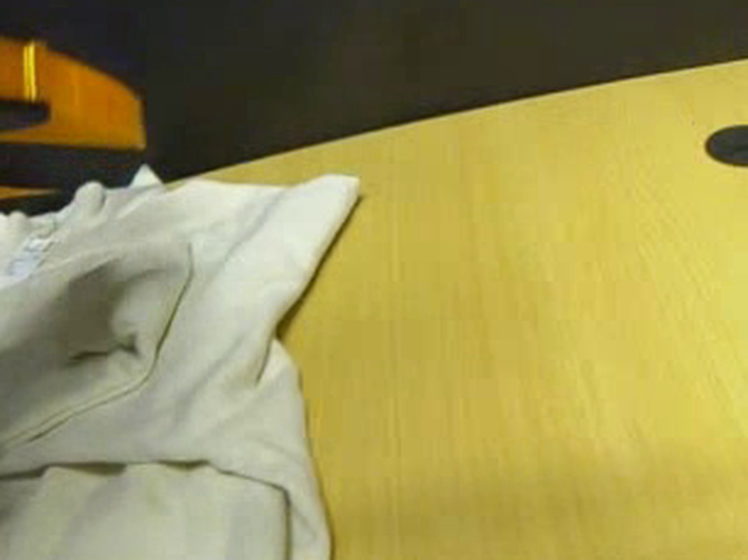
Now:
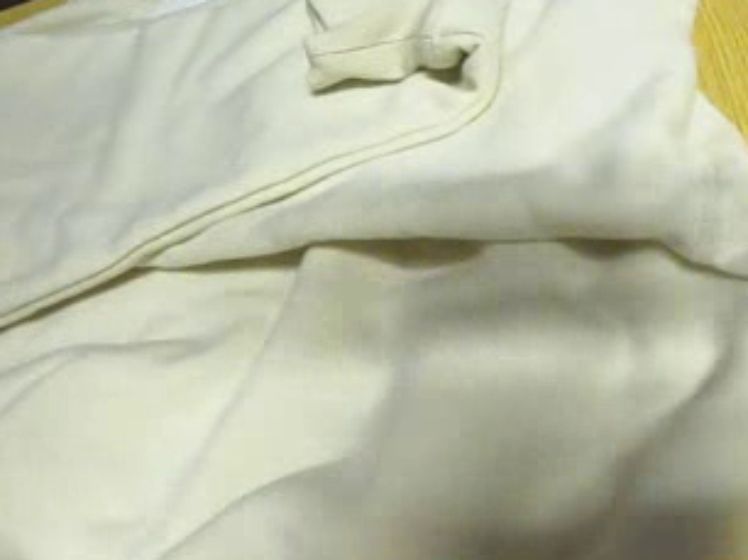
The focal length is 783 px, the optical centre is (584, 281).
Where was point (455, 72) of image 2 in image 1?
[133, 347]
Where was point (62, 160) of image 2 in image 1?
out of view
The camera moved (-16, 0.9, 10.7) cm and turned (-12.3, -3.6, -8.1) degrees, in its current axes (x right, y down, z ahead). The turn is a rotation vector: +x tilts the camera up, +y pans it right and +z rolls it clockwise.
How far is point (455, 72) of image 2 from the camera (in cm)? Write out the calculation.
In image 1: (133, 347)
Lens distortion: too large to triangulate
Estimated depth ≈ 25.9 cm
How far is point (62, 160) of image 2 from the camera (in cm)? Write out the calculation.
In image 1: out of view, so can't triangulate
Estimated depth ≈ 27.0 cm
